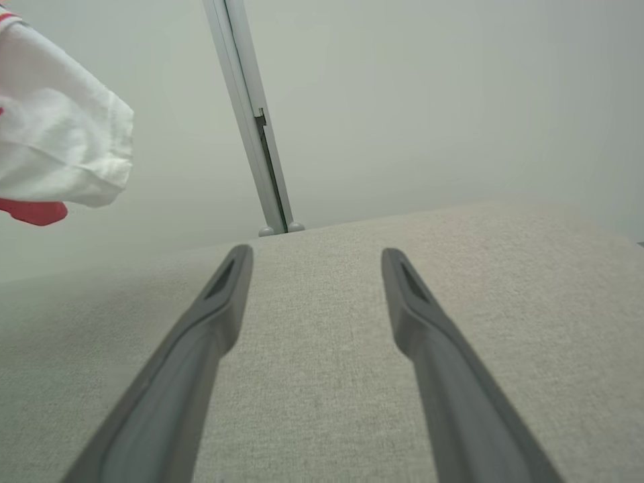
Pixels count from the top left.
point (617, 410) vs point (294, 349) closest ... Point (617, 410)
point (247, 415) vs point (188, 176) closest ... Point (247, 415)
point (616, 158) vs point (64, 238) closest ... Point (616, 158)
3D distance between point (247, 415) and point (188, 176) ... 602 mm
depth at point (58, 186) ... 213 mm
